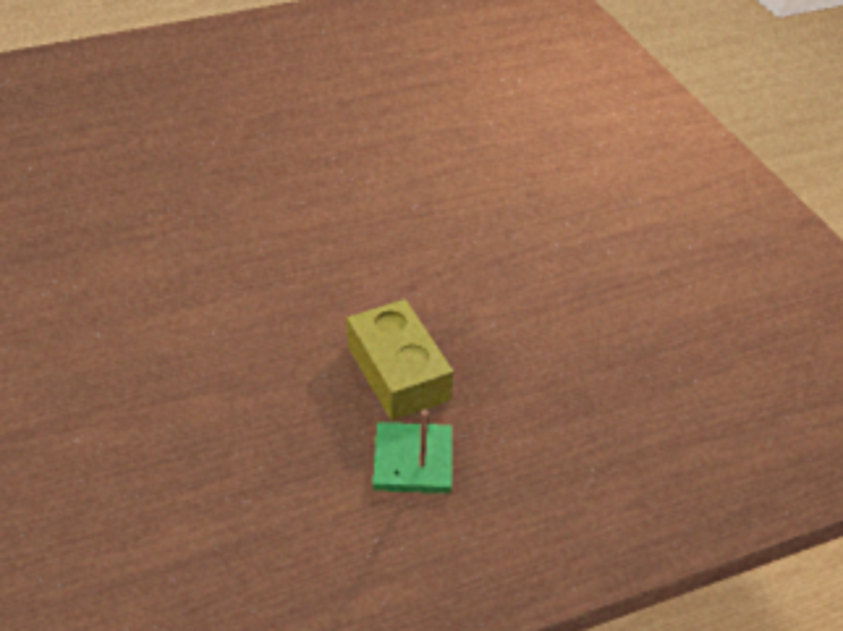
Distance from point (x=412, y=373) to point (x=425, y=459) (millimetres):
83
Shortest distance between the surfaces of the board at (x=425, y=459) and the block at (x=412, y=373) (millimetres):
10
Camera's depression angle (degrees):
45
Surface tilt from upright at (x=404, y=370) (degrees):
84
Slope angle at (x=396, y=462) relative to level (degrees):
0
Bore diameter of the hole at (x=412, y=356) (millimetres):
30
